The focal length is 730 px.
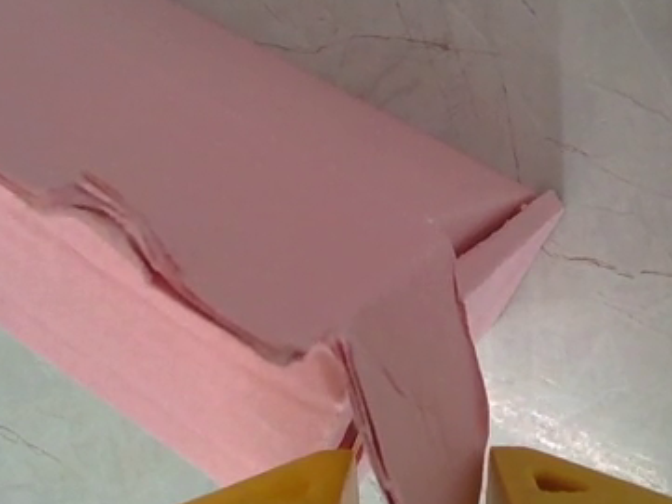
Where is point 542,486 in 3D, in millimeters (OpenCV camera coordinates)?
(23, 26, 80)

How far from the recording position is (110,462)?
0.888 ft

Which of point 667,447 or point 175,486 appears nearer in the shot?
point 667,447

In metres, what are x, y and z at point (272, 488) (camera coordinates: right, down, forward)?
(-0.007, 0.026, 0.082)

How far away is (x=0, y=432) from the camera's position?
0.293 meters

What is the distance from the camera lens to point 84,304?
0.344ft

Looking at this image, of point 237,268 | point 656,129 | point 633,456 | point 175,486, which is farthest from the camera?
point 175,486

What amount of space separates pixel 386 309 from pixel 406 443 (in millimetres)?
16

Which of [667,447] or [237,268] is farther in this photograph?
[667,447]

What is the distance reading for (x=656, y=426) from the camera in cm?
18.3

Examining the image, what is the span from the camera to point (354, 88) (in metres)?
0.199

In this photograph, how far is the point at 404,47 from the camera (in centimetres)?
19.0

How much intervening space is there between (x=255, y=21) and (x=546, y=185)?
94 mm

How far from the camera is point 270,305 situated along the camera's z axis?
7.9 centimetres

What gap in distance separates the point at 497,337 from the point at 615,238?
1.64 inches

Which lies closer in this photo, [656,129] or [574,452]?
[656,129]

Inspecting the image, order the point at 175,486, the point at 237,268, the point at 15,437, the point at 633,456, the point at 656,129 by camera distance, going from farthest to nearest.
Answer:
the point at 15,437
the point at 175,486
the point at 633,456
the point at 656,129
the point at 237,268

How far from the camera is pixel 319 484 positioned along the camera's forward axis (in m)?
0.082

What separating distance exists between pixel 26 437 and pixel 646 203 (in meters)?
0.236

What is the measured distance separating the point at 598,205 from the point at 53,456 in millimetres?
217

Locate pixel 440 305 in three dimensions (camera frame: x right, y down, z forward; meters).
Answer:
(0.014, 0.007, 0.099)

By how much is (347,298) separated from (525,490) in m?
0.028

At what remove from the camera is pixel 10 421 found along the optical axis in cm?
28.9
